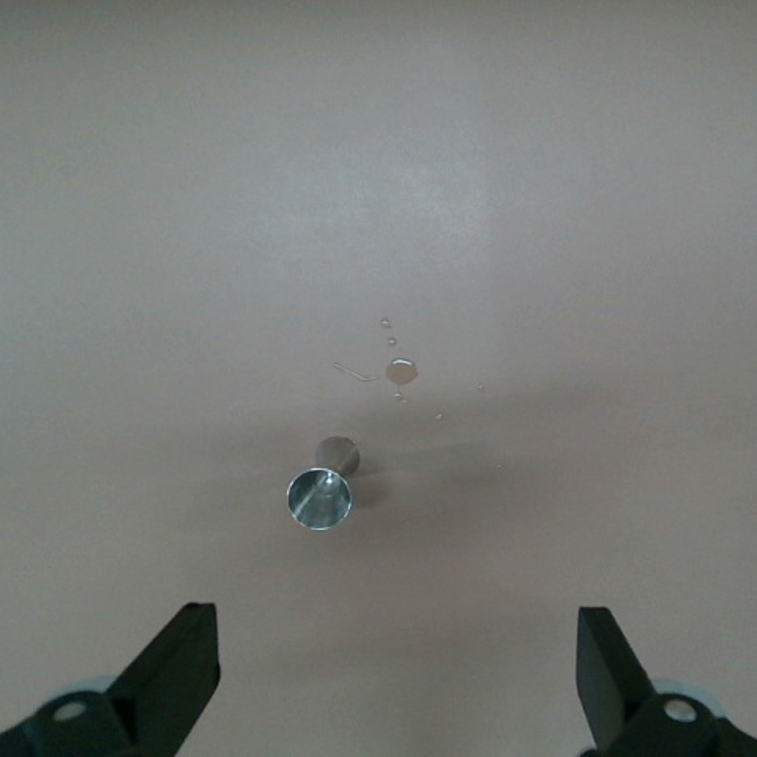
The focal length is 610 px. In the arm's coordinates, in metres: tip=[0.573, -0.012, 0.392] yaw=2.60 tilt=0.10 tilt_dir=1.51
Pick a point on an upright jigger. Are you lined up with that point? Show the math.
Upright jigger: at (322, 492)
Going straight down, the gripper lands at: (407, 375)
Gap right in the image ≈ -0.066 m
Gap up in the image ≈ -0.072 m
Image right, in the arm's axes = (cos(yaw), sin(yaw)) = (cos(2.60), sin(2.60)) = (-0.857, 0.516)
Image up, in the arm's axes = (-sin(yaw), cos(yaw)) = (-0.516, -0.857)
Move = gap right * image right + gap up * image up = -0.066 * (-0.857, 0.516) + (-0.072) * (-0.516, -0.857) = (0.094, 0.028) m
Target = tip + move = (0.573, -0.012) + (0.094, 0.028) = (0.667, 0.016) m
Distance to move = sqrt(0.094^2 + 0.028^2) = 0.098 m
Lined up (within 0.02 m)? 0.098 >= 0.02, so no
